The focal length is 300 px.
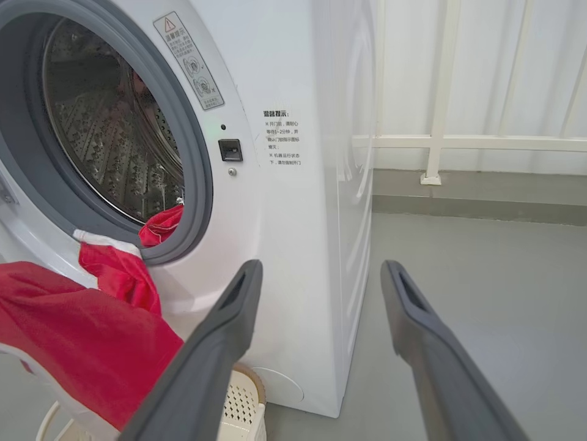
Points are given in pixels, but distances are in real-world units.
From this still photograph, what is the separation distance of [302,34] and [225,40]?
5.9 cm

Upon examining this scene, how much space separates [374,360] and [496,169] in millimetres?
821

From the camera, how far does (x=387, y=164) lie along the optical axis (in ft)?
3.450

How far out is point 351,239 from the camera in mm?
396

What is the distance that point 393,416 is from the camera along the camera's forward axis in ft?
1.531

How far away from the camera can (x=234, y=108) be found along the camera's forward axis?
26.3cm

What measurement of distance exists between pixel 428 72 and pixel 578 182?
59.4 cm

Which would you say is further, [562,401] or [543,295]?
[543,295]

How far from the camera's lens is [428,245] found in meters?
0.813

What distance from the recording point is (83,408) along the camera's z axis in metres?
0.267

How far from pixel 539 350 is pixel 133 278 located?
686 mm

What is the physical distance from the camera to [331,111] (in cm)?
24.9

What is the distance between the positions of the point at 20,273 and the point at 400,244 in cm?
78.9

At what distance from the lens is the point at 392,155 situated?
40.46 inches

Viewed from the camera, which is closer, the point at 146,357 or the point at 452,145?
the point at 146,357

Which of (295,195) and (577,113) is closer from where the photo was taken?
(295,195)

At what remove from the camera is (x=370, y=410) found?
0.479m

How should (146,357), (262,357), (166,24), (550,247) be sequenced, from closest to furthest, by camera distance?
(166,24)
(146,357)
(262,357)
(550,247)

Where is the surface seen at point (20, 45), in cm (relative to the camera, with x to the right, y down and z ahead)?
(-31.0, -19.9, 33.7)

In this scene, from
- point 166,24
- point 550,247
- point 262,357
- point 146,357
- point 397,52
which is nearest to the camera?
point 166,24

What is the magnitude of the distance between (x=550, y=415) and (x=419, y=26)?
936 millimetres

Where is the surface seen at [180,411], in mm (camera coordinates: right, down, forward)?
(-19, 33, 52)

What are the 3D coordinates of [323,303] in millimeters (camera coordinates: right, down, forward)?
(33, 91, 328)
